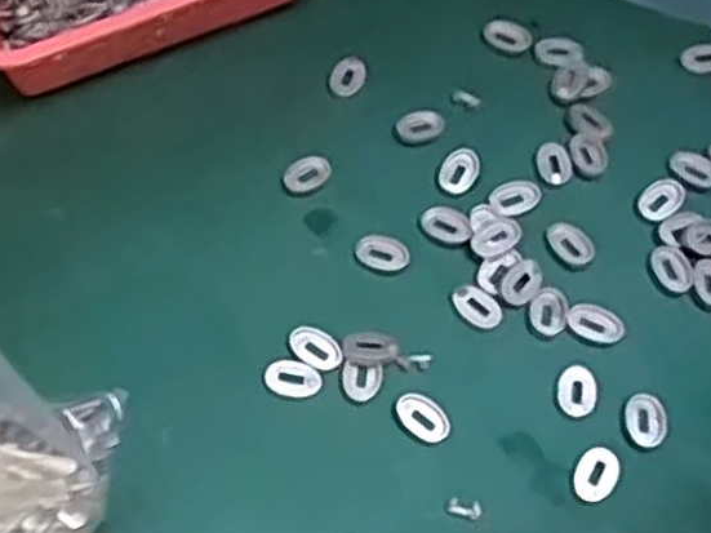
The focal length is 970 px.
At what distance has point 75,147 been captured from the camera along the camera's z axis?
772mm

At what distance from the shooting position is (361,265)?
2.373ft

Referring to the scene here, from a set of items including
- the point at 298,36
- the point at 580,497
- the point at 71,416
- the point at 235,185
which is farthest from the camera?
the point at 298,36

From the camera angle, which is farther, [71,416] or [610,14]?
[610,14]

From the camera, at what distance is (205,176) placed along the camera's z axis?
76.0 cm

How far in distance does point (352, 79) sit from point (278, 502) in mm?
359

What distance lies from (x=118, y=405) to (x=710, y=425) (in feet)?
1.329

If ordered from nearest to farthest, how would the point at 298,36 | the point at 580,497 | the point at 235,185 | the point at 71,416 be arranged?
the point at 71,416
the point at 580,497
the point at 235,185
the point at 298,36

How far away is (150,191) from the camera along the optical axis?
2.462 ft

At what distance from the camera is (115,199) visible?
0.743m

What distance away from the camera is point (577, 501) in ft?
2.135

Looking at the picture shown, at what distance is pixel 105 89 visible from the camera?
2.660 ft

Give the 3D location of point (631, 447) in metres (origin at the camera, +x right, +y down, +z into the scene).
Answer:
(0.184, 0.122, 0.668)

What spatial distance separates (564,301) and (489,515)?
0.175 metres

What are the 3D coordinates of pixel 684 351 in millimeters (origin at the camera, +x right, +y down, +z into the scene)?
(230, 61, 712)

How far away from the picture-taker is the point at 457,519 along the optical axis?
62.9 cm

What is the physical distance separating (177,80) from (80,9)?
9.9 centimetres

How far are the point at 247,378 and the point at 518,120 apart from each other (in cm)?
31.0

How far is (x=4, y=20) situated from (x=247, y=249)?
0.291 metres

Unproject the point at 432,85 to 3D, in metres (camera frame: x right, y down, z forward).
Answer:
(0.061, -0.144, 0.817)

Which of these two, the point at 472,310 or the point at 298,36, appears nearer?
the point at 472,310

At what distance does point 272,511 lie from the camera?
0.625m
